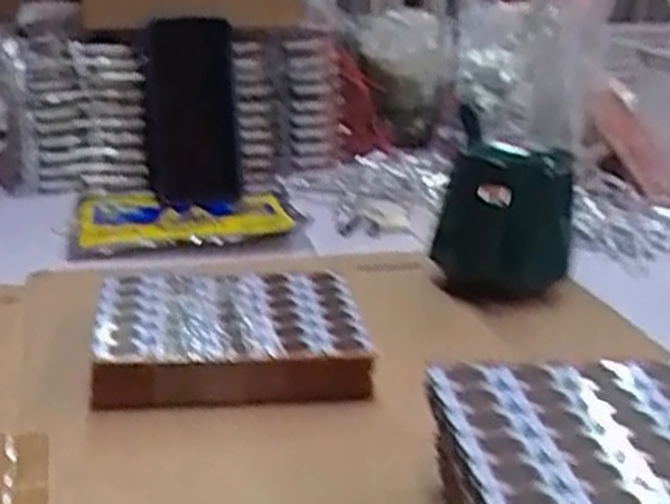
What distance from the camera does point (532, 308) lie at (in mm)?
640

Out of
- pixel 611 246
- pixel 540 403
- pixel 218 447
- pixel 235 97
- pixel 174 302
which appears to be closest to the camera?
pixel 540 403

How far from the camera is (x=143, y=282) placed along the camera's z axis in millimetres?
567

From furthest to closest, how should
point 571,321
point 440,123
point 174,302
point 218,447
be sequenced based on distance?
point 440,123
point 571,321
point 174,302
point 218,447

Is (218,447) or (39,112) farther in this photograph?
(39,112)

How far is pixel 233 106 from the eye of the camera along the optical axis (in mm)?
830

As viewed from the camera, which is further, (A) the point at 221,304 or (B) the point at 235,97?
(B) the point at 235,97

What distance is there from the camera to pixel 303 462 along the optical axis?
0.462 m

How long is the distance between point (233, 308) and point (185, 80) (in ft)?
1.184

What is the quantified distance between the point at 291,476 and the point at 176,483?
0.055 m

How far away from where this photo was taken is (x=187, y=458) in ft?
1.516

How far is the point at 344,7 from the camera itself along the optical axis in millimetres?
1048

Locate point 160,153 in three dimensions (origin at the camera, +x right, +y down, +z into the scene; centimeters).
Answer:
(-15.7, -8.9, 83.6)

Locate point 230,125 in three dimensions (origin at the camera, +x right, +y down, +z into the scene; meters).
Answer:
(-0.093, -0.113, 0.830)

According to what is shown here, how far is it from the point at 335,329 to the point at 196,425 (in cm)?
9.4

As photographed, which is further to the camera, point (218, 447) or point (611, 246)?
point (611, 246)

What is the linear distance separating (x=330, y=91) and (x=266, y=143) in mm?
80

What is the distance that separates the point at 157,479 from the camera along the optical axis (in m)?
0.442

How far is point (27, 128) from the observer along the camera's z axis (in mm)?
817

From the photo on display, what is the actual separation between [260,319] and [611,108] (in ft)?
1.259

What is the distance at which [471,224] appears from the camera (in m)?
0.684

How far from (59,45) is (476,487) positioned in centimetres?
64.2

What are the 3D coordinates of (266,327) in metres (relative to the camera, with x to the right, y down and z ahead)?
(-0.038, 0.042, 0.522)
